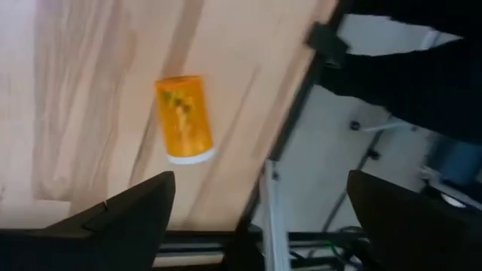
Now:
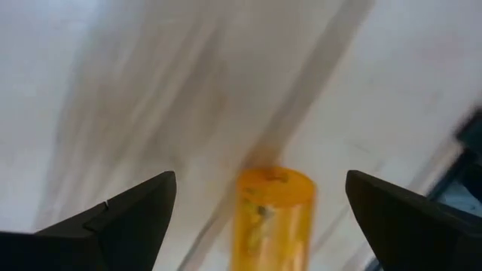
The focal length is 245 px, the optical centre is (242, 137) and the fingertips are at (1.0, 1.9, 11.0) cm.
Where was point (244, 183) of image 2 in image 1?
[160, 86]
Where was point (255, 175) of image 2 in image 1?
[167, 82]
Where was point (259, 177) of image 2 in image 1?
[171, 82]
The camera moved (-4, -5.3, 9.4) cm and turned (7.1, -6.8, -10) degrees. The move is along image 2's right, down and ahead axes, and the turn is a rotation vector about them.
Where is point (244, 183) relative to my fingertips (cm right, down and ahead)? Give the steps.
Match in image 1: (160, 86)
Lens distortion: small
Without the rotation = (160, 86) rotated by (-7.1, 6.8, 10) degrees = (199, 108)
Parallax in y = 108 − 183 = -75 px
Pixels from centre = 108 − 137 = -29 px
Depth = (focal length × move down − pixels from centre × move ahead) / parallax = (245 × (-5.3) − (-29) × 9.4) / (-75) = (-1298.5 − (-272.6)) / (-75) = -1025.9 / (-75) = 13.7 cm
Right of the camera = (x − centre x) × depth / focal length = (244 − 242) × 13.7 / 245 = 0.1 cm
Down from the camera = (y − centre y) × depth / focal length = (183 − 137) × 13.7 / 245 = 2.6 cm
Offset = (right, down, depth) − fingertips = (0.1, 2.6, 13.7) − (1.0, 1.9, 11.0) = (-0.9, 0.7, 2.7) cm
Between the fingers? no
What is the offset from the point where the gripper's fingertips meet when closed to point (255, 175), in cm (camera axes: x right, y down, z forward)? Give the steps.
Match in image 1: (167, 82)
Lens distortion: small
Without the rotation = (167, 82) rotated by (-7.1, 6.8, 10) degrees = (206, 105)
Parallax in y = 105 − 175 = -70 px
Pixels from centre = 105 − 137 = -32 px
Depth = (focal length × move down − pixels from centre × move ahead) / parallax = (245 × (-5.3) − (-32) × 9.4) / (-70) = (-1298.5 − (-300.8)) / (-70) = -997.7 / (-70) = 14.3 cm
Right of the camera = (x − centre x) × depth / focal length = (255 − 242) × 14.3 / 245 = 0.8 cm
Down from the camera = (y − centre y) × depth / focal length = (175 − 137) × 14.3 / 245 = 2.2 cm
Offset = (right, down, depth) − fingertips = (0.8, 2.2, 14.3) − (1.0, 1.9, 11.0) = (-0.2, 0.3, 3.3) cm
Between the fingers? no
